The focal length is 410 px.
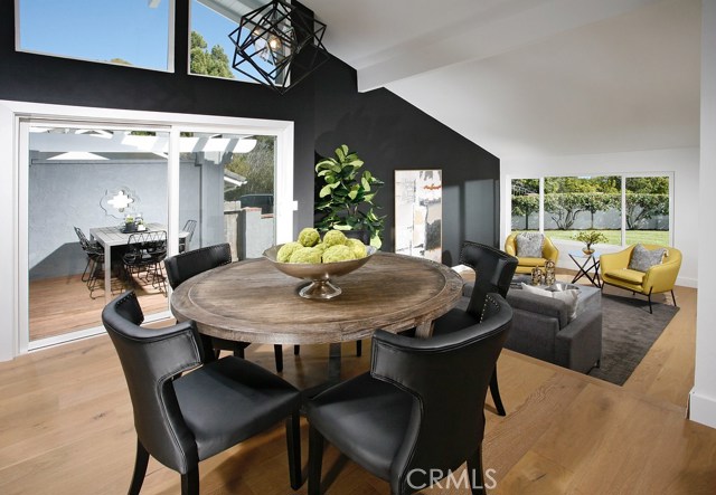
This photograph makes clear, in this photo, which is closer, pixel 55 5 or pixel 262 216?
pixel 55 5

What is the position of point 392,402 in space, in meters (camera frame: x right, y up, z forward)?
(0.12, -0.54, 1.43)

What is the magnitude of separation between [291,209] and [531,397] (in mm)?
3040

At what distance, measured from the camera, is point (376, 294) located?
1.77m

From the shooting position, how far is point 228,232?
4.24 meters

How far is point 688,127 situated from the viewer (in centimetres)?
567

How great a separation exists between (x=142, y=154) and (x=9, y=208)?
137cm

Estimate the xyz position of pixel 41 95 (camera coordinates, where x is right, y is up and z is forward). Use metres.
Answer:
(-2.32, 1.12, 3.02)

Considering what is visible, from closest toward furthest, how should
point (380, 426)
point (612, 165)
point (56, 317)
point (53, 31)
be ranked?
point (380, 426) < point (53, 31) < point (56, 317) < point (612, 165)

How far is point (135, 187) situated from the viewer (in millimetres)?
4465

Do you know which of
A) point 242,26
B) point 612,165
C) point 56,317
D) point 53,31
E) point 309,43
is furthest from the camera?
point 612,165

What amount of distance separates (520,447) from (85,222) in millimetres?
4187

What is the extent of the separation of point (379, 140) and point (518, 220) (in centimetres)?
408

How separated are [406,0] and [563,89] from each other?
249cm

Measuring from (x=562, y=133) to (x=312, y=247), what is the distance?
6211 millimetres

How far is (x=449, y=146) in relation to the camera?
7.23 metres

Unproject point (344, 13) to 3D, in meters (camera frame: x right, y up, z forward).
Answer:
(-0.15, 2.44, 4.30)

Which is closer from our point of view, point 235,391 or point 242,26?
point 235,391

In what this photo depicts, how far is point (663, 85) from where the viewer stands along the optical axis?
459 centimetres

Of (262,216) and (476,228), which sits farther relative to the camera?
(476,228)

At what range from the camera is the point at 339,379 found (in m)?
2.29

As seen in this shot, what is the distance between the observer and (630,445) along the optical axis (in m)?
1.95

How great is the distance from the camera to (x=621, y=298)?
6.25 metres
